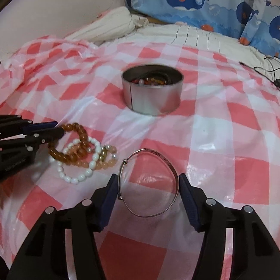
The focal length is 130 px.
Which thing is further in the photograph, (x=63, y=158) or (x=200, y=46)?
(x=200, y=46)

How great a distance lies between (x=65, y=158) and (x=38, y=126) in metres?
0.07

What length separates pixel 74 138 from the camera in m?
0.17

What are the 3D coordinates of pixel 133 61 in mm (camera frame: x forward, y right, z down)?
(305, -19, -208)

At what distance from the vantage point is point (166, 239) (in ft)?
0.29

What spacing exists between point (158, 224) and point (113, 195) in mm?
49

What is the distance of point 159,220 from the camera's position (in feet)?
0.34

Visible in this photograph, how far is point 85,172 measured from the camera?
0.14 metres

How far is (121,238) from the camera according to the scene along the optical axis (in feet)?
0.31

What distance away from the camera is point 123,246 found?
88mm

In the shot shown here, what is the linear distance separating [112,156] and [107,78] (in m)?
0.17

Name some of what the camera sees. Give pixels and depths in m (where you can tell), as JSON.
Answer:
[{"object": "red-checked plastic sheet", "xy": [245, 151], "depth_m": 0.124}, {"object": "round metal tin", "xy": [152, 95], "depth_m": 0.171}, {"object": "thin silver bangle", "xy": [150, 182]}]

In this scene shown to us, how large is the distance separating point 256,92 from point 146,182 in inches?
12.04

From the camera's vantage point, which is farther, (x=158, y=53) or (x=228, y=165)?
(x=158, y=53)

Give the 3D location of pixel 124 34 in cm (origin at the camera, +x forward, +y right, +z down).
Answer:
(55.9, -9.8, -58.3)

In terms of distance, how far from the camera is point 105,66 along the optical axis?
0.869ft

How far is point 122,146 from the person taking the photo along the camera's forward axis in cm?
15.7

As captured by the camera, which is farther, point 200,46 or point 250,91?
point 200,46
